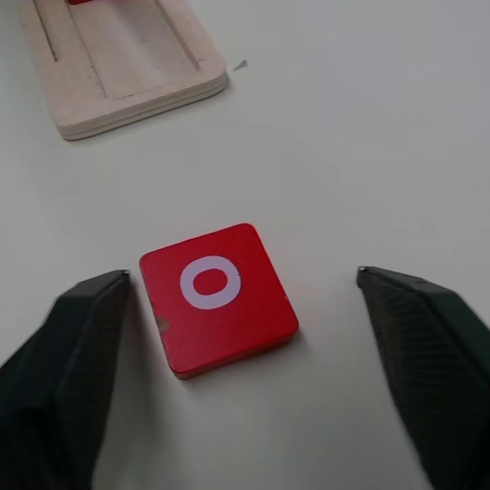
[request] If an object at the centre and the wooden tray at (118, 61) were listed from right to left, would the wooden tray at (118, 61) be listed after or before the centre object?
[reply] After
[request] If air were blown at the wooden tray at (118, 61) from the photo's middle outward, which way would the wooden tray at (118, 61) be pushed, left or right?
[reply] Left
